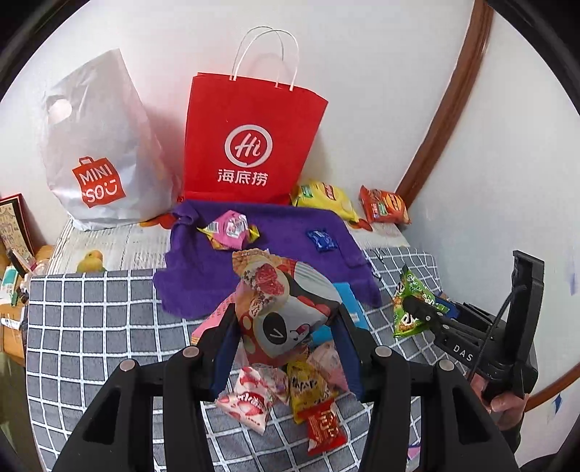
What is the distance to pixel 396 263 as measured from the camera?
499 millimetres

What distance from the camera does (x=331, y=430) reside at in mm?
203

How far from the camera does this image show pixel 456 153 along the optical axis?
19.64 inches

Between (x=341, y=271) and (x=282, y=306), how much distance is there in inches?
13.56

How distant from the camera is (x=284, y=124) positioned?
33.4 cm

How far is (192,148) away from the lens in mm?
326

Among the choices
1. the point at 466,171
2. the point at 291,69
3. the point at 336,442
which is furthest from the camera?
the point at 466,171

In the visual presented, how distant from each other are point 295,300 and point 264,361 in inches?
1.40

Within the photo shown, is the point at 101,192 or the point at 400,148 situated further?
the point at 400,148

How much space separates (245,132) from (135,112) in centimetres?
19.0

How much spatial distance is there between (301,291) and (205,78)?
1.093 ft

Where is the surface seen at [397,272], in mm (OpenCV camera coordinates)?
(261, 48, 478)

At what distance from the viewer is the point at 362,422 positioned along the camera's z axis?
9.12 inches

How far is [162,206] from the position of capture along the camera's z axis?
0.379m

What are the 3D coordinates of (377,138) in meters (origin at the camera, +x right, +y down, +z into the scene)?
(0.260, -0.324, 0.540)

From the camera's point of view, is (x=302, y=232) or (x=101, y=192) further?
(x=302, y=232)

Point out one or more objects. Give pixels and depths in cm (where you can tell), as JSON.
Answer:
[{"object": "panda-print snack bag", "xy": [286, 309], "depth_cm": 9.3}, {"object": "small blue packet", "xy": [322, 240], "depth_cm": 44.6}, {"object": "red paper bag", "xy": [250, 145], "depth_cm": 35.3}, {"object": "white Miniso bag", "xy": [98, 156]}, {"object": "purple towel", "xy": [276, 251]}, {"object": "pink wrapped snack", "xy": [232, 231], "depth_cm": 32.4}]

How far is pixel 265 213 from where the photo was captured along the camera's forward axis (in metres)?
0.454
